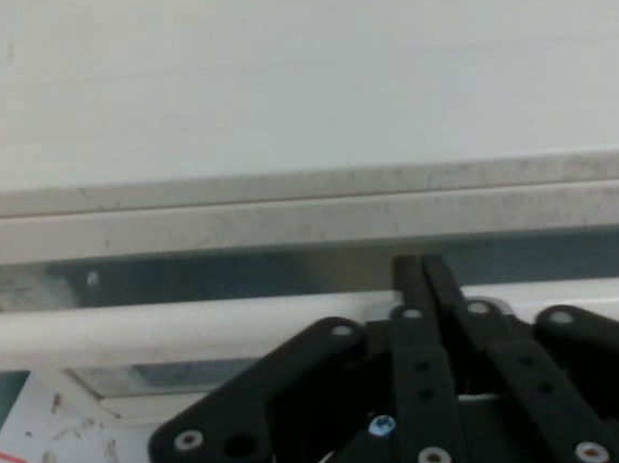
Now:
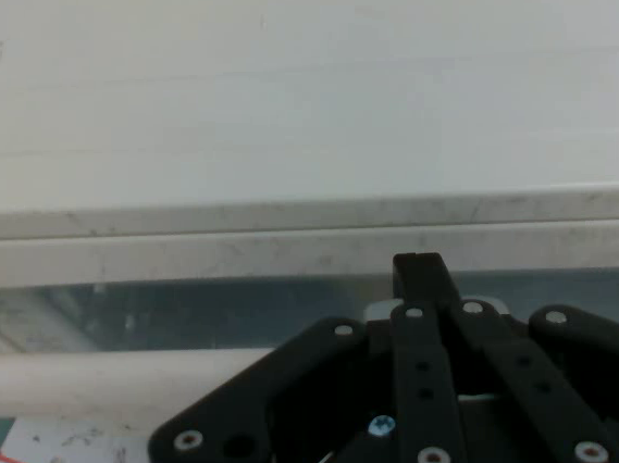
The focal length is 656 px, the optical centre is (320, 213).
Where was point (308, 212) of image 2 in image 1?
[290, 183]
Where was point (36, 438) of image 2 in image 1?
[28, 433]
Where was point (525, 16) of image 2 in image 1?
[473, 16]
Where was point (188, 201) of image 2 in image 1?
[186, 176]
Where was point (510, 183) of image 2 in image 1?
[462, 153]
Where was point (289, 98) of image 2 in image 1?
[271, 88]
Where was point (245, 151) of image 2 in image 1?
[234, 133]
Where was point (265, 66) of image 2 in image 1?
[249, 61]
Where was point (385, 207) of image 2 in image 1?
[357, 177]
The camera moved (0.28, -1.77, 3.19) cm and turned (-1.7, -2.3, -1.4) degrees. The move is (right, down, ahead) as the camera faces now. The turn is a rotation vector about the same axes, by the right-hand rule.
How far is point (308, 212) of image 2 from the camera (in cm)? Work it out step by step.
Same point in image 1: (290, 183)
Lens distortion: small
With the camera's turn undone = (290, 183) rotated by (1.7, 2.3, 1.4) degrees = (317, 163)
Shift in y = 163 - 212 = -49 px
Pixels from centre = 163 - 213 = -50 px
Depth = (focal length × move down - pixels from centre × move ahead) / shift = (656 × (-1.77) - (-50) × 3.19) / (-49) = (-1161.12 - (-159.5)) / (-49) = -1001.62 / (-49) = 20.4 cm
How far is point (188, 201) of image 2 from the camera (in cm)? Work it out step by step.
Same point in image 1: (186, 176)
Lens distortion: small
With the camera's turn undone = (186, 176) rotated by (1.7, 2.3, 1.4) degrees = (214, 154)
Shift in y = 154 - 201 = -47 px
Pixels from centre = 154 - 213 = -59 px
Depth = (focal length × move down - pixels from centre × move ahead) / shift = (656 × (-1.77) - (-59) × 3.19) / (-47) = (-1161.12 - (-188.21)) / (-47) = -972.91 / (-47) = 20.7 cm
